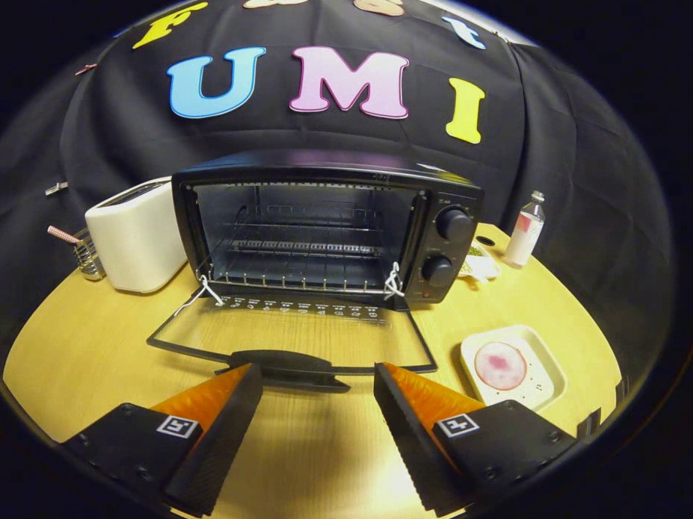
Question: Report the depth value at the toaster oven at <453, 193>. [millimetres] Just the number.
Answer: 227

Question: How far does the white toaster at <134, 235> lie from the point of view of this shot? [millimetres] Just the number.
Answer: 230

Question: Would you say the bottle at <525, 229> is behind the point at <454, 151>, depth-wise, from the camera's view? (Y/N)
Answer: N

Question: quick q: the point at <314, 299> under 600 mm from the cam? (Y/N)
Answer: Y

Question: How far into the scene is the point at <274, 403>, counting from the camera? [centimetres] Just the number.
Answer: 18.3

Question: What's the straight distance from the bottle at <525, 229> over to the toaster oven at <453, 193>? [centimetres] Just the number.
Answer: 34.9

